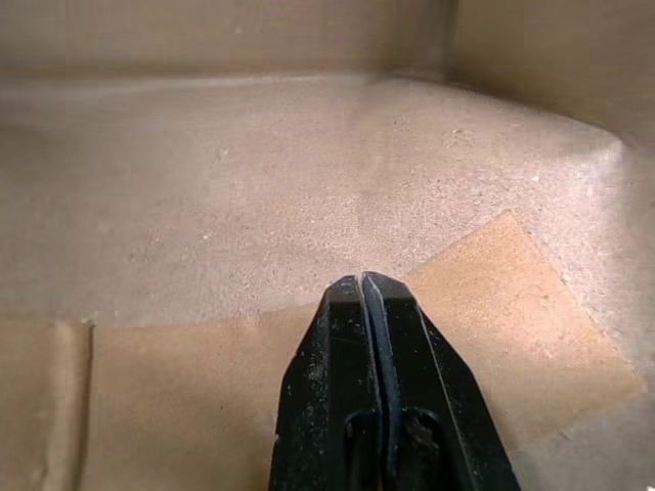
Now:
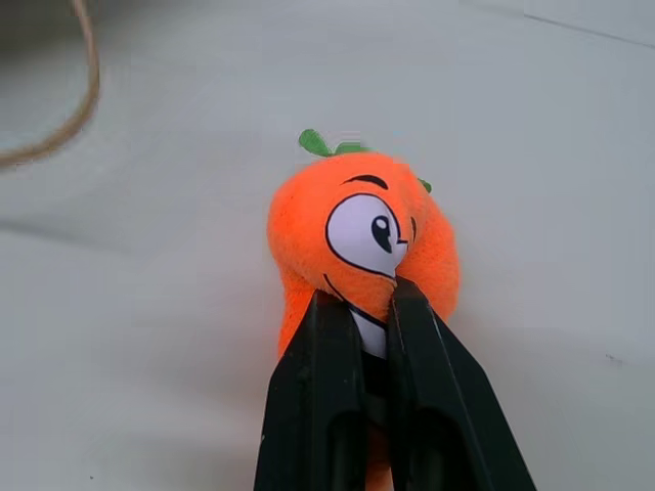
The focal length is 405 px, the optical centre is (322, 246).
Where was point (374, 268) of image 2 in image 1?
moved
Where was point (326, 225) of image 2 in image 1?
out of view
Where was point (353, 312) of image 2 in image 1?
on the gripper
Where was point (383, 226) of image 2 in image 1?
moved
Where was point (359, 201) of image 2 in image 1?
out of view
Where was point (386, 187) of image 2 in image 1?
out of view
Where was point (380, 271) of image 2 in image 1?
moved
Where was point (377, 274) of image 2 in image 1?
moved
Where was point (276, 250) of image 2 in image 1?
moved
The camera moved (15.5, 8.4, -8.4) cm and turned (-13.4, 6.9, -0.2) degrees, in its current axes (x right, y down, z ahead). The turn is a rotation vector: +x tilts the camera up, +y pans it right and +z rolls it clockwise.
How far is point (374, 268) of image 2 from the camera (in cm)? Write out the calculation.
In image 1: it moved, so can't triangulate
Depth by eye ≈ 7.8 cm
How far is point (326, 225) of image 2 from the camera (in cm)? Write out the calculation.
In image 1: out of view, so can't triangulate
Depth by eye ≈ 8.1 cm
